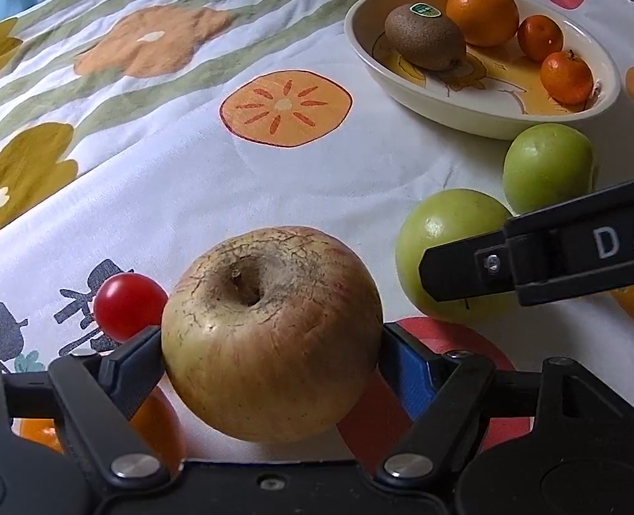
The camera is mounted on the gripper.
[request] Which is farther from the spot the photo was taken from, the fruit-print cloth near (342, 152) or point (339, 457)?
[reply] The fruit-print cloth near (342, 152).
[request] Let me know the depth of the cherry tomato near (128, 304). (in inches)
[reply] Around 7.0 inches.
[request] Which is closest to the camera between the russet apple near (271, 335) and point (564, 107)?
[reply] The russet apple near (271, 335).
[request] Could you estimate how far point (599, 112) is from the camera (inches)?
[reply] Around 8.8 inches.
